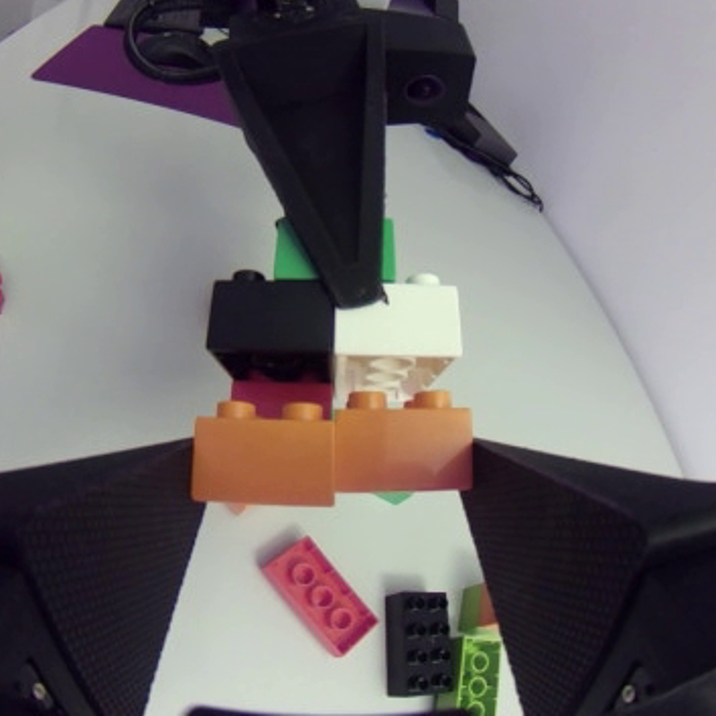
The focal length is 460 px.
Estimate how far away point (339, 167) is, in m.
0.120
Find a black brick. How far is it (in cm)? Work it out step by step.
Position in the image: (270, 321)
Endpoints: (208, 323), (334, 329)
Size in the image = √((334 - 208)² + (329 - 323)²) = 126 px
Real size ≈ 3.2 cm
Depth = focal length · real size / size in the image = 460 · 3.2 / 126 = 11.7 cm
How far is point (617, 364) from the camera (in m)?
0.592
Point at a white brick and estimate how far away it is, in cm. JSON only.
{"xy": [398, 335], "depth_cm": 11.2}
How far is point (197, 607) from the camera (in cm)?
18.8
